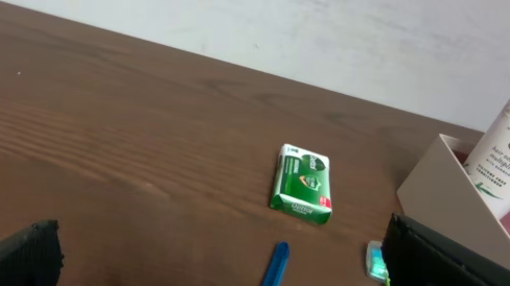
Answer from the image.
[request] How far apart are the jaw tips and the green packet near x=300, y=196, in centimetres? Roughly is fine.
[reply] That's about 25 centimetres.
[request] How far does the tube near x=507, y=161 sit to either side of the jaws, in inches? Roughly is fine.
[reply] 10 inches right or so.
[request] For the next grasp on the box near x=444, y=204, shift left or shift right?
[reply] Hmm, right.
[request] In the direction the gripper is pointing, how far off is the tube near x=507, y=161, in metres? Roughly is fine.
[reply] 0.18 metres in the pointing direction.
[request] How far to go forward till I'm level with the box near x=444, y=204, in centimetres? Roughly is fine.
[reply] Around 18 centimetres forward.
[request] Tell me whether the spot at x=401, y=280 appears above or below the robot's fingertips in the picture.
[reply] The spot at x=401, y=280 appears below the robot's fingertips in the picture.
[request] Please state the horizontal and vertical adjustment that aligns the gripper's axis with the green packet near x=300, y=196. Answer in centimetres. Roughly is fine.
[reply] Shift 8 centimetres right and 14 centimetres down.
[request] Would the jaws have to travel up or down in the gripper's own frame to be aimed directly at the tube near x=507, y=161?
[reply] It's down.
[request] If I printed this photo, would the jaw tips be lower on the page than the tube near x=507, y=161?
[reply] Yes.
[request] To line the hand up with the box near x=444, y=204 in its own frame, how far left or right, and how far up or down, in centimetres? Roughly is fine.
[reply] Move 22 centimetres right and 14 centimetres down.
